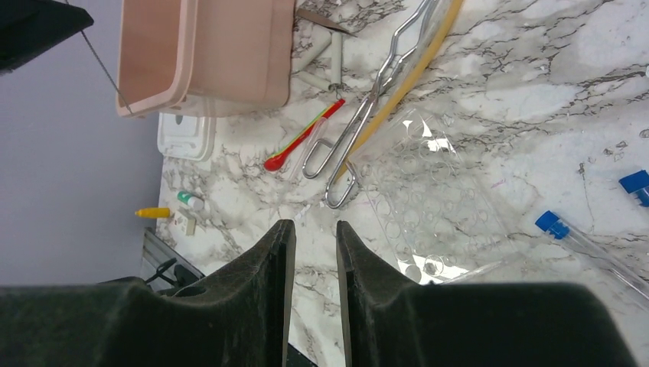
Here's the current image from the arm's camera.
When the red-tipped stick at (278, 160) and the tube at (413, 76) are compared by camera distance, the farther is the red-tipped stick.
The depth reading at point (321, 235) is 36.6 cm.
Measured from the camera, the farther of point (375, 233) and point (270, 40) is point (270, 40).
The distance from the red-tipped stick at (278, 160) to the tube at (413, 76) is 19.4 cm.
